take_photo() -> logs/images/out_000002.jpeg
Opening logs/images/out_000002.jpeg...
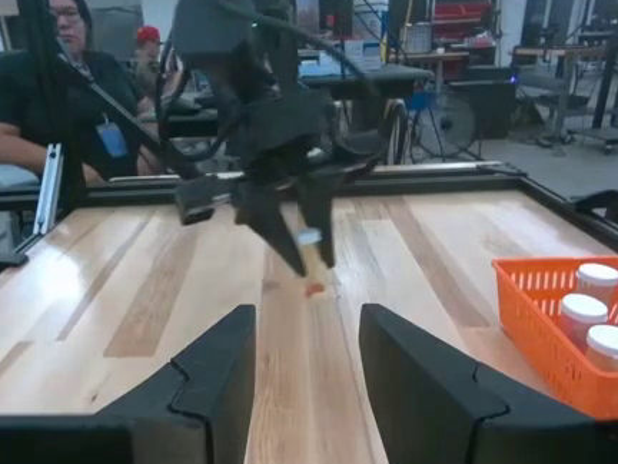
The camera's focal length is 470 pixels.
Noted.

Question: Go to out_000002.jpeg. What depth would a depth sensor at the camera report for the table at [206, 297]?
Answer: 18.6 inches

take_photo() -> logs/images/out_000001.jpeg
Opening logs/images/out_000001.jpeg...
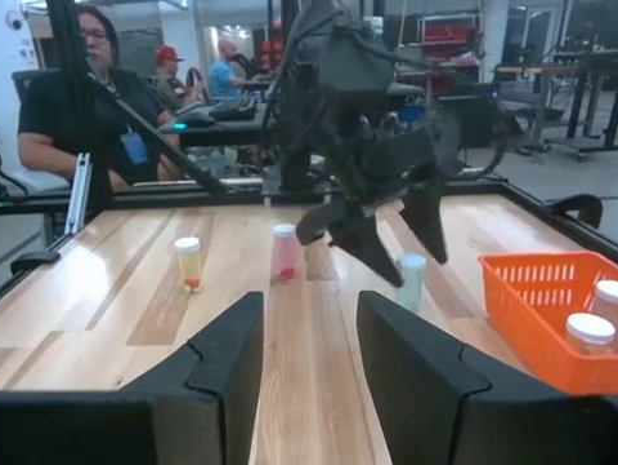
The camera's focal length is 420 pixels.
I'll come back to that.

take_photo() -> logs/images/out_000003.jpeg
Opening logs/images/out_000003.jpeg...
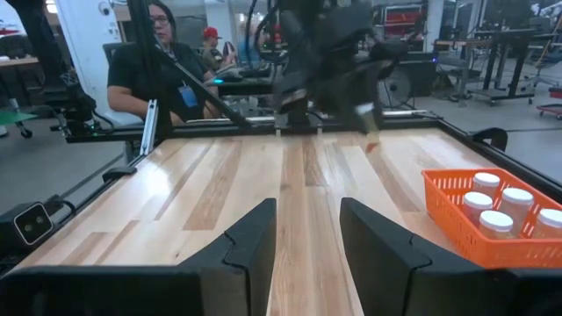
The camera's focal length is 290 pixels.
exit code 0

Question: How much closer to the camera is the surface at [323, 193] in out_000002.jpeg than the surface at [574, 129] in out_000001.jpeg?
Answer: 136.6 inches

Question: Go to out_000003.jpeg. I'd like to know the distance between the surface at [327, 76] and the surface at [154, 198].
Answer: 13.6 inches

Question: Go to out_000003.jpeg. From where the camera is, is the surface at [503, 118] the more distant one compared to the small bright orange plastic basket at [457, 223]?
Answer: Yes

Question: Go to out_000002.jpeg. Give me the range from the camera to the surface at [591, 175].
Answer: 131.8 inches

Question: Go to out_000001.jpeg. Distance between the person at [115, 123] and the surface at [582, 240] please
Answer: 28.9 inches

